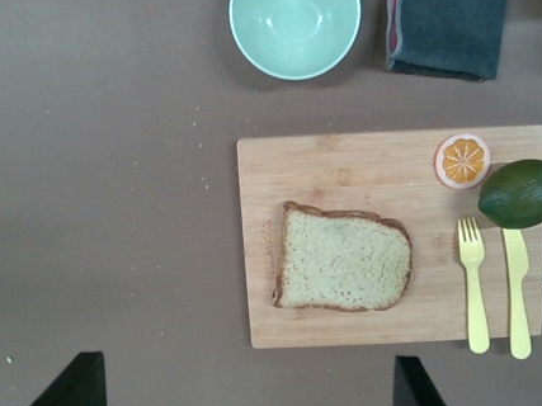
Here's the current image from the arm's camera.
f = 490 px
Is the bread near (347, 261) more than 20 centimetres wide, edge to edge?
No.
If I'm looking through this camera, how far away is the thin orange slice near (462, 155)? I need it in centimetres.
Somewhere near 50.7 centimetres.
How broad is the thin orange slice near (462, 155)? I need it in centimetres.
5.8 centimetres, roughly.
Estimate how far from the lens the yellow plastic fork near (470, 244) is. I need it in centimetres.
Depth: 52.1 centimetres.
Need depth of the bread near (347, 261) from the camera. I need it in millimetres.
The depth is 520 millimetres.
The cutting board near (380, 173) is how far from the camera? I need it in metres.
0.517 metres or so.
